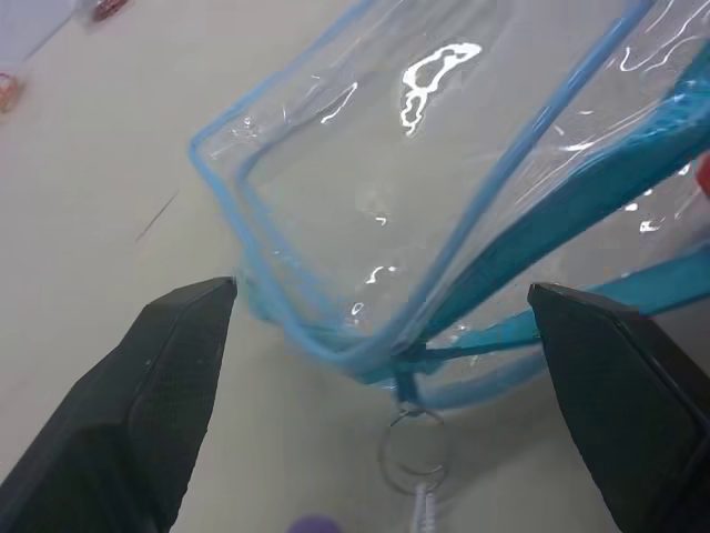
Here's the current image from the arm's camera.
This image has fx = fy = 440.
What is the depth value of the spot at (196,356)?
0.074 m.
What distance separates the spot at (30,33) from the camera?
0.474 m.
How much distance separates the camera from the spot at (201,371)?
0.076 m.
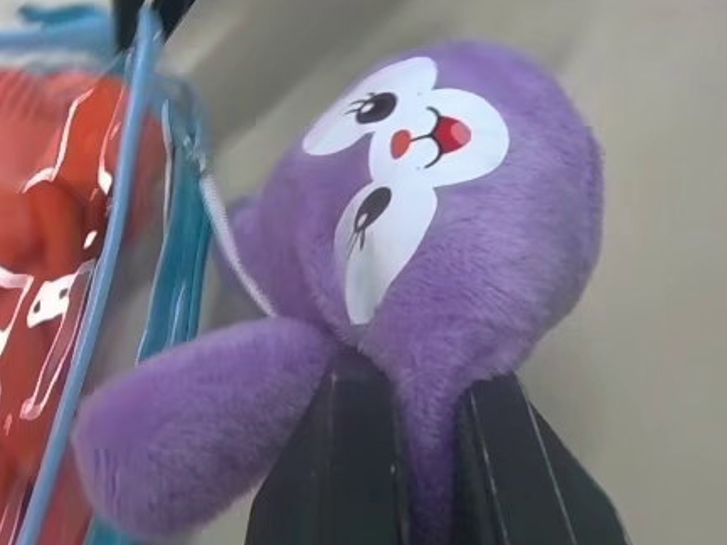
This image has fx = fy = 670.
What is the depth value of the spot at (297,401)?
0.089 m.
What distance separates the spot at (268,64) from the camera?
0.195 m.
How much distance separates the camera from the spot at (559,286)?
0.086 m.
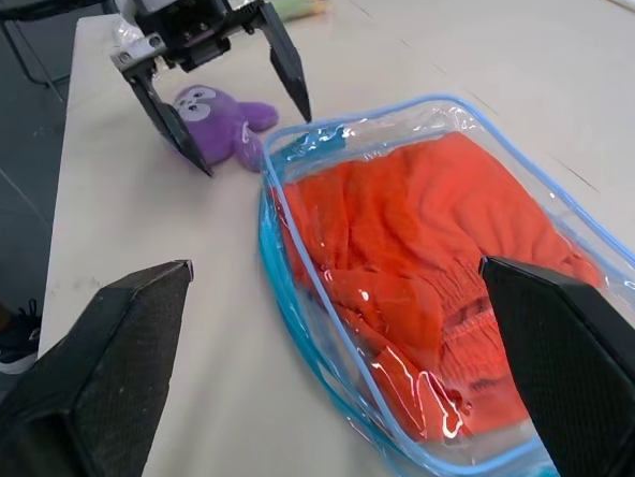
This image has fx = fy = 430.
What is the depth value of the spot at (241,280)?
0.258 m.
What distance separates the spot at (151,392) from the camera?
0.077 m.
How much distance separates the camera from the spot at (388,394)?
0.194 m.
